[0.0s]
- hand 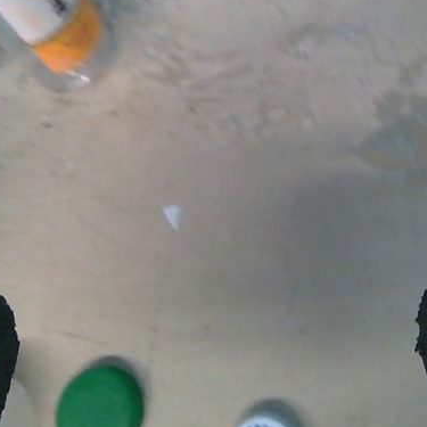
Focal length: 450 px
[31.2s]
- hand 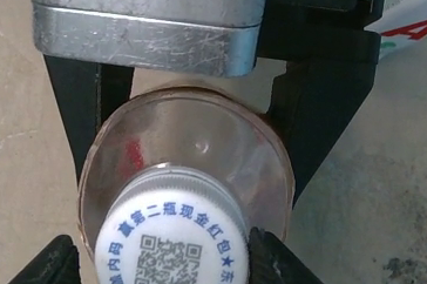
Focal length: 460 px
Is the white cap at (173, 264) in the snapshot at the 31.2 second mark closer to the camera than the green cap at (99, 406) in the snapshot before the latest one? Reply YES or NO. YES
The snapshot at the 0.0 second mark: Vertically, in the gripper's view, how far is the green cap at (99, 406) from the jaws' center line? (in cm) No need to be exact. down: 12 cm
